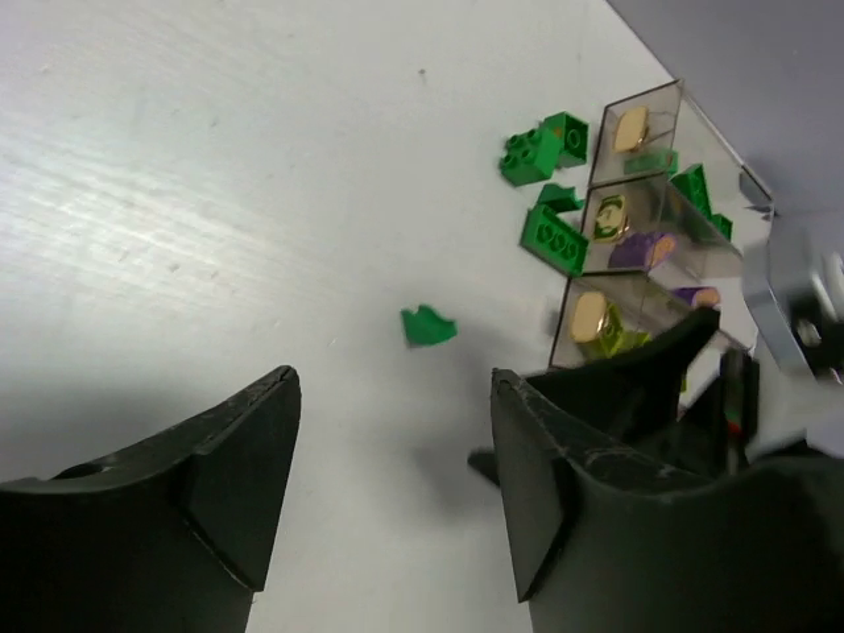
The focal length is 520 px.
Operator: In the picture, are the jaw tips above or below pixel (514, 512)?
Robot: above
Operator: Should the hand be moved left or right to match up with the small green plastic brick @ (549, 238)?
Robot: right
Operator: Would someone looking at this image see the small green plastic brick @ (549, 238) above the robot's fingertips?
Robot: yes
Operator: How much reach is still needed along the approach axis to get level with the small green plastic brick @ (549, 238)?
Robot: 0.215 meters
